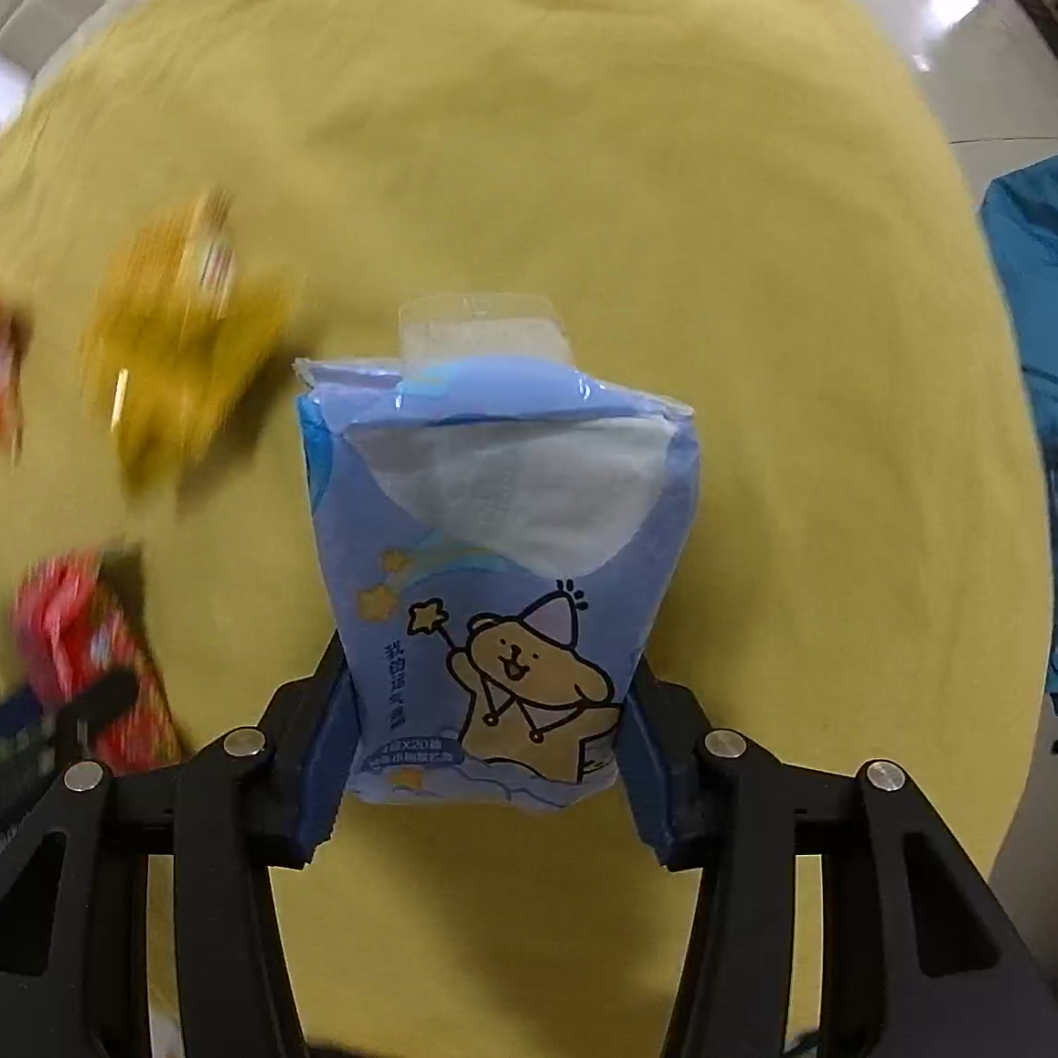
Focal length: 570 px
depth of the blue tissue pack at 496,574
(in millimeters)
About 86 millimeters.
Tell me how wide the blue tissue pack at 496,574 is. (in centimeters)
Approximately 5.5 centimeters.
